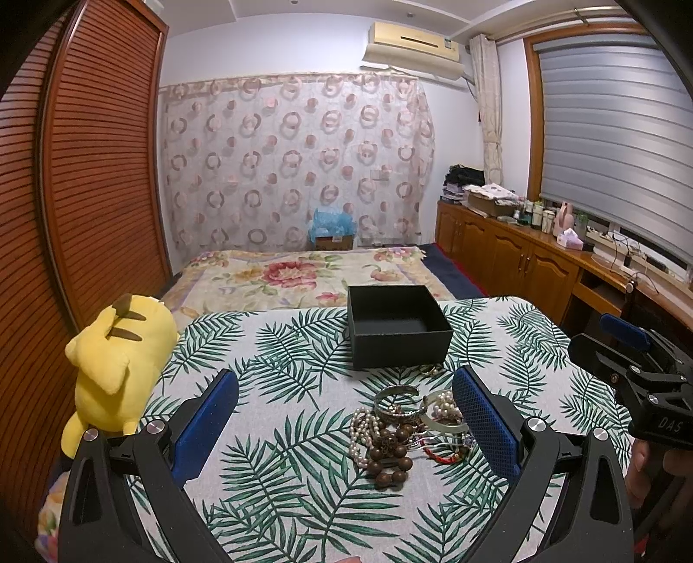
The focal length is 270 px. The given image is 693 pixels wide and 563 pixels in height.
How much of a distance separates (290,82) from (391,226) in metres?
1.53

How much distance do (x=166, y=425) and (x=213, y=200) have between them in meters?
2.25

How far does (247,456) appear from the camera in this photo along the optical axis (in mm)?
218

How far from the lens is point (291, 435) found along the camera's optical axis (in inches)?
9.67

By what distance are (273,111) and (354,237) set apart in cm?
128.9

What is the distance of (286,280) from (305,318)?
32.53 inches

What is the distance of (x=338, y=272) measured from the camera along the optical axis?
4.316ft

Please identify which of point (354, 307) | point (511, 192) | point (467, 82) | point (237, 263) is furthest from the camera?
point (467, 82)

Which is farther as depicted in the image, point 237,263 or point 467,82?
point 467,82

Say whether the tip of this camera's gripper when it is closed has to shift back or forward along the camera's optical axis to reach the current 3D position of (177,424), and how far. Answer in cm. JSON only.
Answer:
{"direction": "back", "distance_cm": 6.4}

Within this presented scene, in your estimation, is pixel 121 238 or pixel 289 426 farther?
pixel 121 238

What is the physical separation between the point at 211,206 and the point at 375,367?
211.5 centimetres

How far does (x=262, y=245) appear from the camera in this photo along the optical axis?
2.16 meters

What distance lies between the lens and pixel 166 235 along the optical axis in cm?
191.0

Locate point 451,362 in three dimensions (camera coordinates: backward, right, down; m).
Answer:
(-0.346, 0.149, 0.095)

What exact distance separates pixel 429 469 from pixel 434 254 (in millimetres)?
1464

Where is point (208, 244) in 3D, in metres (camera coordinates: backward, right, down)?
(-2.041, -1.180, -0.436)

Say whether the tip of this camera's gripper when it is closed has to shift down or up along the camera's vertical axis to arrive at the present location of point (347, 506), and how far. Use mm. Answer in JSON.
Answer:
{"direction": "down", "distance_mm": 150}

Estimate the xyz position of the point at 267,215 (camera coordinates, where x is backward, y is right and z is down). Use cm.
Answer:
(-206.0, -64.7, -64.9)

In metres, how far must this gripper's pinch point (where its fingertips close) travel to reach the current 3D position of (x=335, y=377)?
0.21

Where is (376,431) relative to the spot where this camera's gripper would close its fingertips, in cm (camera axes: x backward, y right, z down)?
(-10.7, 3.0, 10.0)

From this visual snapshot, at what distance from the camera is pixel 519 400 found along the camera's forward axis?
0.27 m

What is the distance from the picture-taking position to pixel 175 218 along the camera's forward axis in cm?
186.9

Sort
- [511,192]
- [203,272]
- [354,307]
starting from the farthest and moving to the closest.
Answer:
[511,192]
[203,272]
[354,307]

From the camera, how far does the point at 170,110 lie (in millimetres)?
1430

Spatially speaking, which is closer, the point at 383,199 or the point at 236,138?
the point at 236,138

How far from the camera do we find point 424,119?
6.173 ft
